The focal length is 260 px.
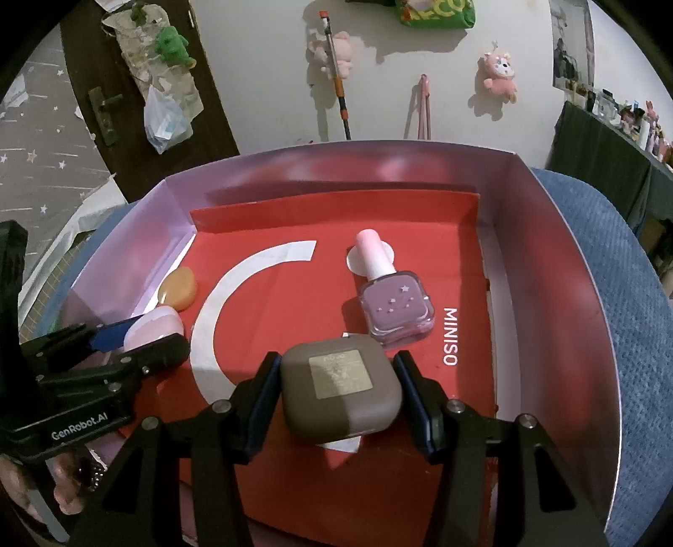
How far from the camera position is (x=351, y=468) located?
9.9cm

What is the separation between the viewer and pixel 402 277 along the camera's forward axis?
0.13m

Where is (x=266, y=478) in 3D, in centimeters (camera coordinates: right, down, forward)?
(-3.5, 9.3, 10.0)

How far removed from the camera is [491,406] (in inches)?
3.97

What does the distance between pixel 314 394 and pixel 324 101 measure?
1370 mm

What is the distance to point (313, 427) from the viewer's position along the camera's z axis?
0.08 metres

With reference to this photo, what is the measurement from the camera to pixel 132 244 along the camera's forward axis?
187mm

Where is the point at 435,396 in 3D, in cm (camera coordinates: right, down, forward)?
(3.5, 3.7, 8.2)

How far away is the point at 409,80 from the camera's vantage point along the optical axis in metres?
0.86

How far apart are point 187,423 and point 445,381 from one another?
4.53 inches

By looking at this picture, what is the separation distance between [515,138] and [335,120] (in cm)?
95.8

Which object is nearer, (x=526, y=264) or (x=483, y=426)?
(x=483, y=426)

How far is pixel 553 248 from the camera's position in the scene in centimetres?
8.8

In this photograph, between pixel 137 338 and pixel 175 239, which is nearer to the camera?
pixel 137 338

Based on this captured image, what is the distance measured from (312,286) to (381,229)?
0.219 feet

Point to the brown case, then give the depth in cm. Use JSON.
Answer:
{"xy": [341, 394], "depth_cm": 9.3}

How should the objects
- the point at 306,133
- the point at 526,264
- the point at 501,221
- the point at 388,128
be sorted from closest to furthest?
the point at 526,264
the point at 501,221
the point at 388,128
the point at 306,133

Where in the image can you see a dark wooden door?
[139, 105]

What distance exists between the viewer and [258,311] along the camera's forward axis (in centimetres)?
16.7
